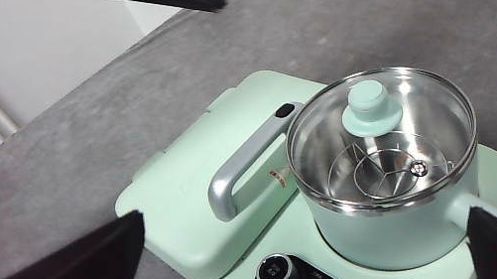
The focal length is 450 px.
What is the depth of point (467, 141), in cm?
34.3
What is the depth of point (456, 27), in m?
0.685
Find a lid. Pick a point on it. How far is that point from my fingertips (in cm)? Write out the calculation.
Where the fingertips would meet: pixel (309, 223), depth ~ 12.3 cm
Lid: pixel (400, 154), depth ~ 37.7 cm
Ahead = object depth - fingertip depth = 37.7 - 12.3 = 25.4 cm
Right of the fingertips ~ 7.9 cm
Down from the fingertips ~ 0.3 cm
Distance = sqrt(ahead**2 + right**2 + down**2) = sqrt(25.4**2 + 7.9**2 + 0.3**2) = 26.6 cm
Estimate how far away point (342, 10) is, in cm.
82.4
